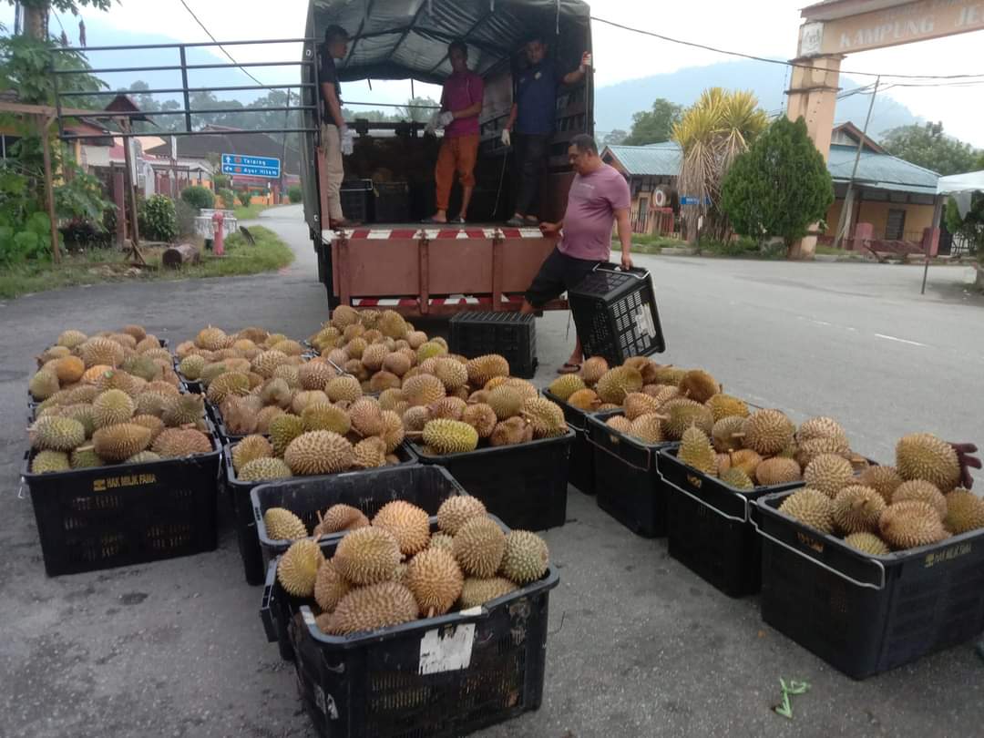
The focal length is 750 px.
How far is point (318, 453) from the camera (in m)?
3.29
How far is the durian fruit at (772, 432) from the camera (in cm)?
347.7
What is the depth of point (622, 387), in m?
4.46
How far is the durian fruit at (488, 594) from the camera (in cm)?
241.0
